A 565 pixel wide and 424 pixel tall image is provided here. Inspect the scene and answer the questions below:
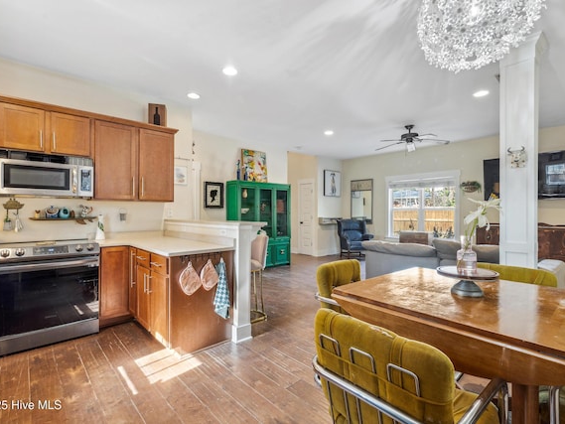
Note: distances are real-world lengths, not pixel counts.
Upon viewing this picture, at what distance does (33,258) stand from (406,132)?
18.7ft

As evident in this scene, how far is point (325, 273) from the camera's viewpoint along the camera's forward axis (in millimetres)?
1822

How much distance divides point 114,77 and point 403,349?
12.6 feet

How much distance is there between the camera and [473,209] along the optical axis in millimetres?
6100

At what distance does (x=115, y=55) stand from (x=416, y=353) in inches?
134

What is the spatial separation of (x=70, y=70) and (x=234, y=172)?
326 cm

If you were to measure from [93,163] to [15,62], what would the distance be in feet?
3.94

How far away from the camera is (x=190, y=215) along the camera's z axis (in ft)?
14.0

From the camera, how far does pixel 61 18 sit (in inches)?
91.4

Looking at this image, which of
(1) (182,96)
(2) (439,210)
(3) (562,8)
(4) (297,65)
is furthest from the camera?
(2) (439,210)

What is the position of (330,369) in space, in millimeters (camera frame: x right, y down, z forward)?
(158, 521, 963)

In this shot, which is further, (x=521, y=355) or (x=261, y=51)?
(x=261, y=51)

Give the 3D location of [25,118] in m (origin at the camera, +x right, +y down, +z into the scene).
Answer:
(-2.44, -0.89, 2.84)

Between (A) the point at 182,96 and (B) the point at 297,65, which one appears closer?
(B) the point at 297,65

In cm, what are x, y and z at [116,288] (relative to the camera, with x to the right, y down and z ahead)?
(-172, 79, 308)

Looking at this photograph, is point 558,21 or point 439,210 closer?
point 558,21

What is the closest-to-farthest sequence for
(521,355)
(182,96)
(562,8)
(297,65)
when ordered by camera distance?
(521,355)
(562,8)
(297,65)
(182,96)

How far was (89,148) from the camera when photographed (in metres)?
3.15

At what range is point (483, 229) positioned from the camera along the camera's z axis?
215 inches

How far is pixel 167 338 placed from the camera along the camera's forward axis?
8.17 feet

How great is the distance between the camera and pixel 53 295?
268 centimetres

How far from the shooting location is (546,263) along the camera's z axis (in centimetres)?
318

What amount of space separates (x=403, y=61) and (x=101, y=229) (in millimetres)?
3656
